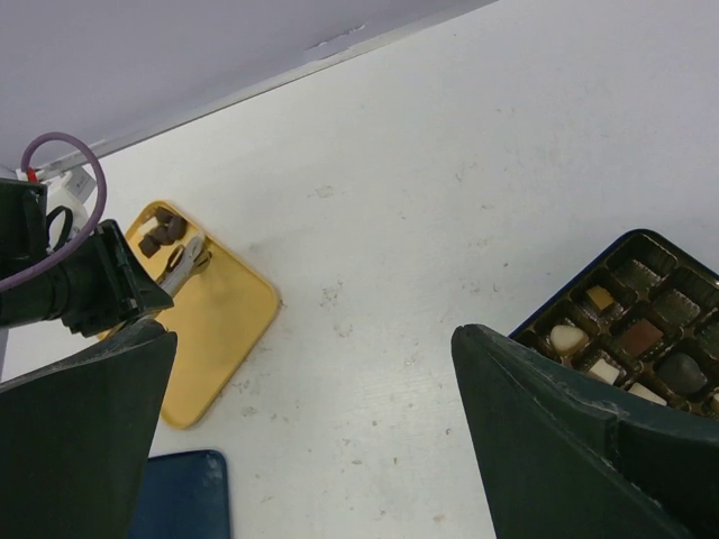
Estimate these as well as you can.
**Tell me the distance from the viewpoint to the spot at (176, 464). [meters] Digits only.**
0.587

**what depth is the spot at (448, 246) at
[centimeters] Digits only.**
56.5

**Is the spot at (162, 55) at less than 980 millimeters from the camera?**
Yes

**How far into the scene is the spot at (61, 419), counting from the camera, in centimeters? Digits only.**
8.2

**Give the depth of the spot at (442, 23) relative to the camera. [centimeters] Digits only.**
67.4

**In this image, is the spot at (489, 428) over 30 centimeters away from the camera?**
No

